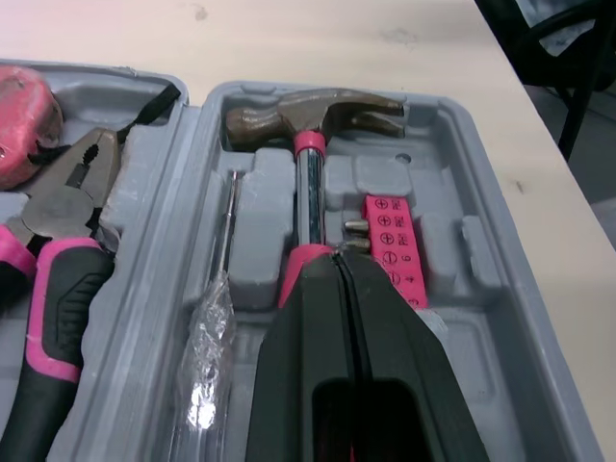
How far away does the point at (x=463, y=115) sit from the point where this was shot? Approximately 171 mm.
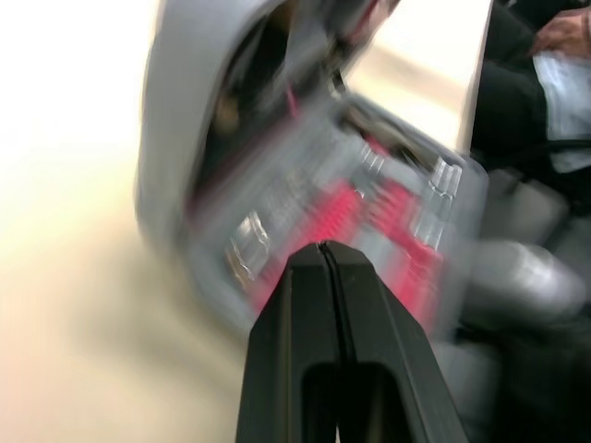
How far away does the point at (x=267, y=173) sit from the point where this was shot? Approximately 196 mm.
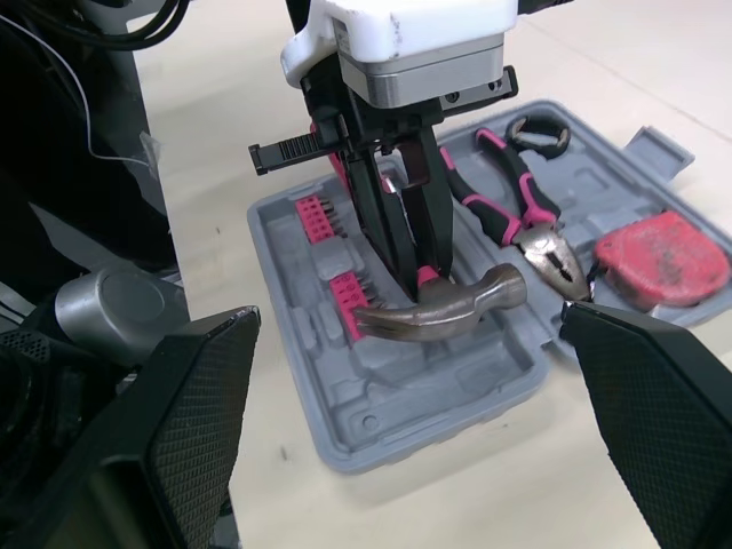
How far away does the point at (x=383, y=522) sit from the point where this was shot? Approximately 202 mm.
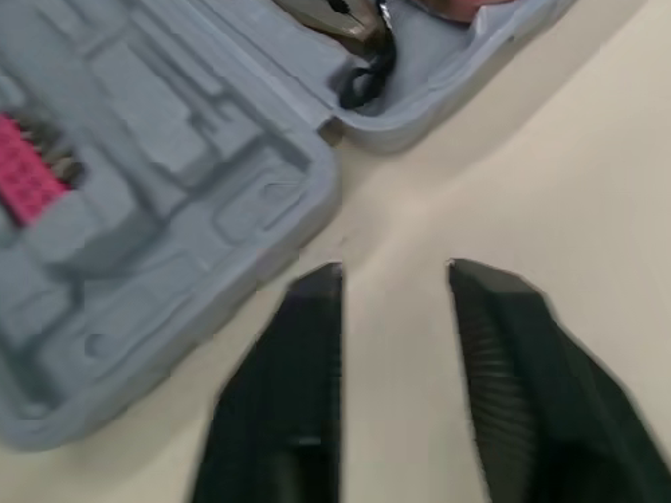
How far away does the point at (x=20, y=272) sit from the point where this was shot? Approximately 167 mm.
